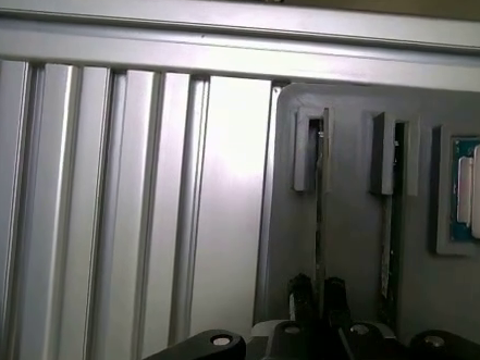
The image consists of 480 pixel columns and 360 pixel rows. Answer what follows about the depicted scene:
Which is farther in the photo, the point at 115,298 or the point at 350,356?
the point at 115,298

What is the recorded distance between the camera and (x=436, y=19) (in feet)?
0.645

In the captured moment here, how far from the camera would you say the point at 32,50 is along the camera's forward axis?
21.3 centimetres

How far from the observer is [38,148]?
214 millimetres

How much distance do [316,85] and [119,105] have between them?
9.6 centimetres

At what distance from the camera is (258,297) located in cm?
20.5

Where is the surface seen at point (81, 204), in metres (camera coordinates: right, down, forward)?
(-0.075, 0.011, 0.213)

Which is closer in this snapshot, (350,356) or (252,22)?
(350,356)

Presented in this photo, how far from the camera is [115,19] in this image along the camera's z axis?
209 millimetres

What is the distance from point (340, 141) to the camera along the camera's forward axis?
0.195 metres

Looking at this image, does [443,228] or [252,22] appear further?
[252,22]

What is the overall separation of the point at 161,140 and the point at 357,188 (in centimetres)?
9.6

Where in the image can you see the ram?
(319, 216)

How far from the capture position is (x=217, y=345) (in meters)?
0.101

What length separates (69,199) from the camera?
21.3cm

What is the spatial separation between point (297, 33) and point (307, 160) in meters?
0.067

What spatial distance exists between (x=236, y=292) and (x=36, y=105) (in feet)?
0.436

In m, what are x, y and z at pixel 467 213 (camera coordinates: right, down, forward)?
(0.099, 0.015, 0.177)
